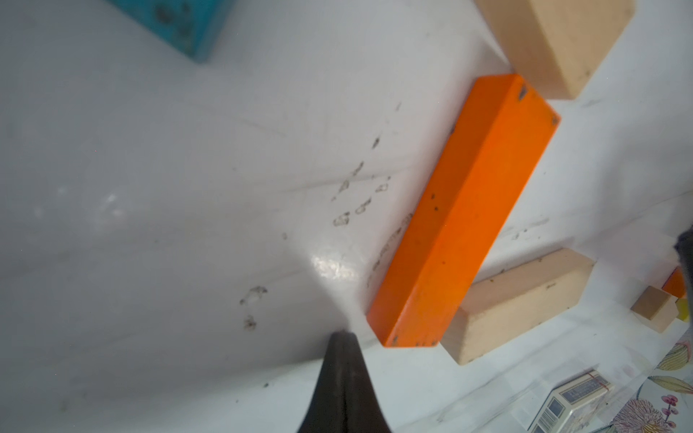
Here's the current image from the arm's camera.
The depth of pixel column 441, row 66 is 7.0 cm.
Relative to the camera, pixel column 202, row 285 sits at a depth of 6.7 cm.
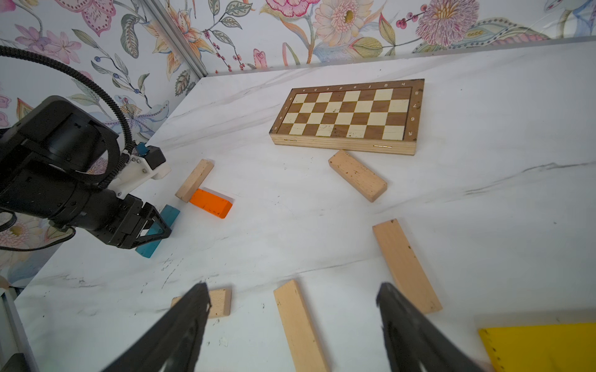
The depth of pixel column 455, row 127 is 29.9 cm.
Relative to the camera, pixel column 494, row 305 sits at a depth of 19.2 cm.
